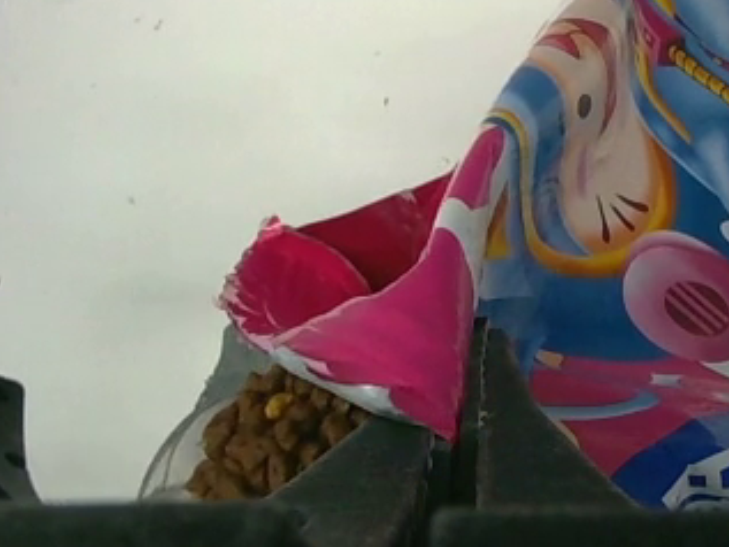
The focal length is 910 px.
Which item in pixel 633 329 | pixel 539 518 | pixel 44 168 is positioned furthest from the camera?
pixel 44 168

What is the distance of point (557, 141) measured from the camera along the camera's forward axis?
0.190 m

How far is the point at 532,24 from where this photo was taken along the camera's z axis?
0.495m

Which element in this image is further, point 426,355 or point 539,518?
point 426,355

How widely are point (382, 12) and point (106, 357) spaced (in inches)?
12.67

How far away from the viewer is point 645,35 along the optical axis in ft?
0.802

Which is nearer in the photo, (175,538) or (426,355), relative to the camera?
(175,538)

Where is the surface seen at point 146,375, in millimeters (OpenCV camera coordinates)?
(-149, 70, 662)

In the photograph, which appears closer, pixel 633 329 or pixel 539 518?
pixel 539 518

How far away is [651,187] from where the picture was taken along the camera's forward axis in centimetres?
21.7

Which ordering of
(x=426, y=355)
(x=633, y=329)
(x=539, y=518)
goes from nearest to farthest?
(x=539, y=518), (x=426, y=355), (x=633, y=329)

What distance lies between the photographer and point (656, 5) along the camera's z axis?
254mm

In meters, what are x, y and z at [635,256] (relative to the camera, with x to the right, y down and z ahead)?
(0.063, -0.004, 0.203)

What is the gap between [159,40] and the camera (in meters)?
0.697

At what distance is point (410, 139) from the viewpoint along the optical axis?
0.541 meters

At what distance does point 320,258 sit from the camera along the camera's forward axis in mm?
184

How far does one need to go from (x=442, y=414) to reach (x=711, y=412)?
4.05 inches

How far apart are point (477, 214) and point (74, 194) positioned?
2.088 ft

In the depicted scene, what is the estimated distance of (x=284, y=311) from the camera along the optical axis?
0.560 feet

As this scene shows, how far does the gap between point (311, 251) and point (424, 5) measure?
1.297 feet

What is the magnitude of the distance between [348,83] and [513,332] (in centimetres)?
43.0

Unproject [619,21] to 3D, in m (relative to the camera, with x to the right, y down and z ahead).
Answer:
(0.069, -0.068, 0.234)

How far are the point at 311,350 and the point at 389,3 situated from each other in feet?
1.540
